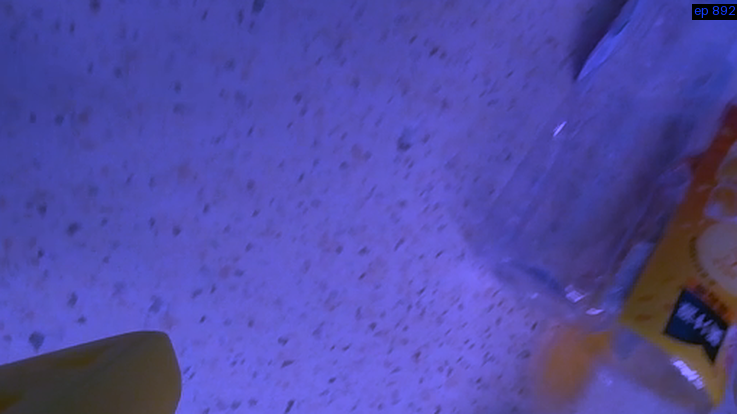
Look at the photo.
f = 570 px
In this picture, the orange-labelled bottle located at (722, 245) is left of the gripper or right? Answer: right
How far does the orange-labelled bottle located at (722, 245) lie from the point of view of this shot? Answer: about 8.5in
